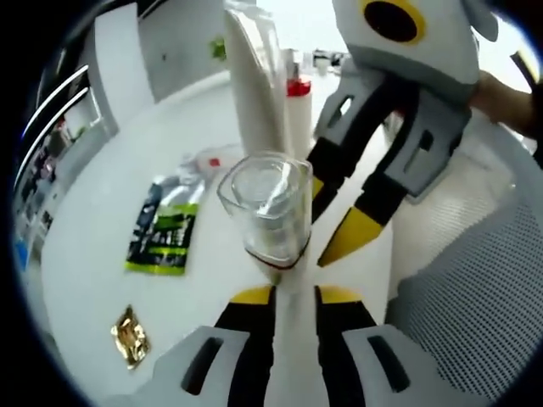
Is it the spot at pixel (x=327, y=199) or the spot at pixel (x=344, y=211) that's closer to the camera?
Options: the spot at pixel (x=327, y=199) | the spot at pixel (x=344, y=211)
the spot at pixel (x=327, y=199)
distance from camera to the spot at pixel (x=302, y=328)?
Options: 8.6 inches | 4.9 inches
4.9 inches
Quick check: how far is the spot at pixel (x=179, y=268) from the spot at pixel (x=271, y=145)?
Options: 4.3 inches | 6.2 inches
6.2 inches
